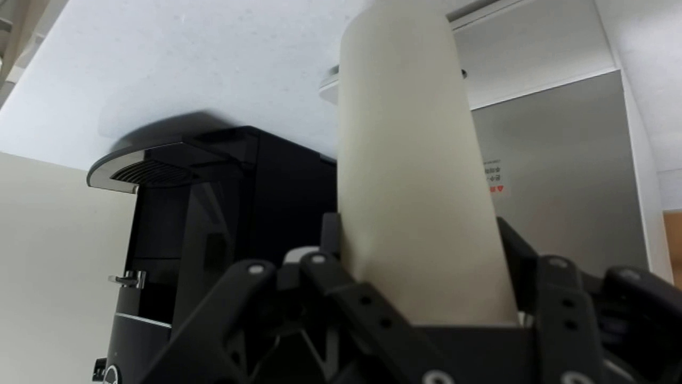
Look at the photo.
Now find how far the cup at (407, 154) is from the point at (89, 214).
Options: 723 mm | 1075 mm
1075 mm
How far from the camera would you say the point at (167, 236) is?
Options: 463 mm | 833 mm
463 mm
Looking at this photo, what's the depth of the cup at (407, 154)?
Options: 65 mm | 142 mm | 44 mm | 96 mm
142 mm
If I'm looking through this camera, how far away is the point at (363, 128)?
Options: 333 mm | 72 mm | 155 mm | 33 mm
155 mm
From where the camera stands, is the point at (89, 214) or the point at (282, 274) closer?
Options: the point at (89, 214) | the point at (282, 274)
the point at (282, 274)
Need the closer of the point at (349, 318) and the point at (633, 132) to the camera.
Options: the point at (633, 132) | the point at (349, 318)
the point at (349, 318)
